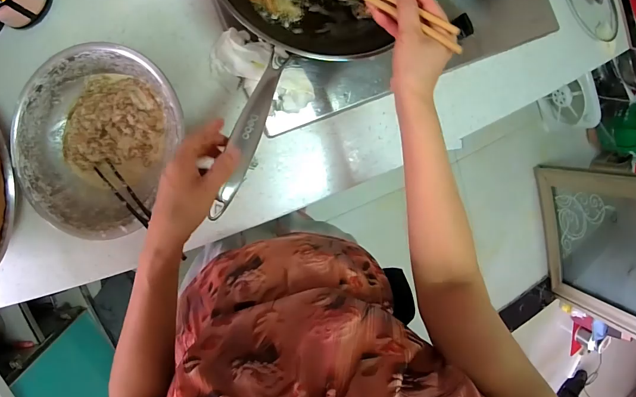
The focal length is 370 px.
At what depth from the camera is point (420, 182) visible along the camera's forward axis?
1.216 ft

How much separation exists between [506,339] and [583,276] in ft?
5.216

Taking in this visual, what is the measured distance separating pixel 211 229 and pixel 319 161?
0.666ft

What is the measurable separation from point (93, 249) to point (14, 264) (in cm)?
19.4

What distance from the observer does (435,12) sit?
12.80 inches

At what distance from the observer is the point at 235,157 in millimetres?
356

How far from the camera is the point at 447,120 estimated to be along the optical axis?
1.987ft

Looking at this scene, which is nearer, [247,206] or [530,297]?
[247,206]

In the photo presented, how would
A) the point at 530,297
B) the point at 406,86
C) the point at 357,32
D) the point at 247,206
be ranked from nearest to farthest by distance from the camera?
the point at 406,86
the point at 357,32
the point at 247,206
the point at 530,297

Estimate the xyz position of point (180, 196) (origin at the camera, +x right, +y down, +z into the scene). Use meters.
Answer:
(-0.124, -0.001, 0.315)

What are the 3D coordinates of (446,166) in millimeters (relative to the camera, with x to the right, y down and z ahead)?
(136, -30, 368)

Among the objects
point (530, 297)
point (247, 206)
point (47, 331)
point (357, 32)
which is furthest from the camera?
point (530, 297)

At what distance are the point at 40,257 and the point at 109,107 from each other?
1.040ft

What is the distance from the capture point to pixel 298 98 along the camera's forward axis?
53.0 centimetres

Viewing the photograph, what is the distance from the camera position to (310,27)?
1.565 feet

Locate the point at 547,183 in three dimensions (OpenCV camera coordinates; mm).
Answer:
(1073, -32, 1456)

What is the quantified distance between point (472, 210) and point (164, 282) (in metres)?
1.413

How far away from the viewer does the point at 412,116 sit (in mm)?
353

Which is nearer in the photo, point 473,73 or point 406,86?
point 406,86

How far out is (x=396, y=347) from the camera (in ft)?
0.992

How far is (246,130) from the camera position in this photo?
0.375m

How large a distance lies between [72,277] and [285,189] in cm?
41.1
